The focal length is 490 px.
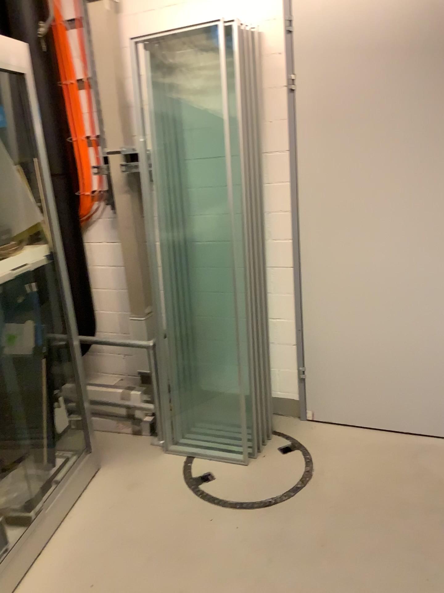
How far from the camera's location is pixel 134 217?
264 centimetres

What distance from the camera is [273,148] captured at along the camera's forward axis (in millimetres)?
2434

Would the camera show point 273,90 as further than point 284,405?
No

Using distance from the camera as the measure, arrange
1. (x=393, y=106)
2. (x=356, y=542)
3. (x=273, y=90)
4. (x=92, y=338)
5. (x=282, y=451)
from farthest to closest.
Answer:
(x=92, y=338), (x=282, y=451), (x=273, y=90), (x=393, y=106), (x=356, y=542)

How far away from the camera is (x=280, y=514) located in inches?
82.7

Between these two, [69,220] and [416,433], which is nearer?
[416,433]

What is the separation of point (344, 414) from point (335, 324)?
1.74 ft

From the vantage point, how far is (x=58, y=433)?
2566 millimetres

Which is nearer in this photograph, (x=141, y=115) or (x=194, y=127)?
(x=141, y=115)

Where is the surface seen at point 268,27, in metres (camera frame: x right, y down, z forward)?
(0.22, -1.21, 2.29)

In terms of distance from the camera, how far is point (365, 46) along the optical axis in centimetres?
216

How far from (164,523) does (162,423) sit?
60cm

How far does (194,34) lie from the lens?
231 cm

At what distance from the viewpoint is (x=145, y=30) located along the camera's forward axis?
225cm

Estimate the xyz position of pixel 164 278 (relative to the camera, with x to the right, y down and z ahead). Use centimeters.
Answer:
(-29, -6, 254)

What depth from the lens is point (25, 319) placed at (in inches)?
89.6

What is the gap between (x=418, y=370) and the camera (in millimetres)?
2477

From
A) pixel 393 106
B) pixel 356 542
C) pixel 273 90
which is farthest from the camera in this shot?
pixel 273 90

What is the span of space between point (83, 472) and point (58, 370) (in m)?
0.89

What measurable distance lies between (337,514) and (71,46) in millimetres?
2684

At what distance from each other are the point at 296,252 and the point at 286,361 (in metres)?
0.63

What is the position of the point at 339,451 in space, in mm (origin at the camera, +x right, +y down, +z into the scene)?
(600, 814, 2484)

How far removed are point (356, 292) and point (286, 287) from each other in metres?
0.37
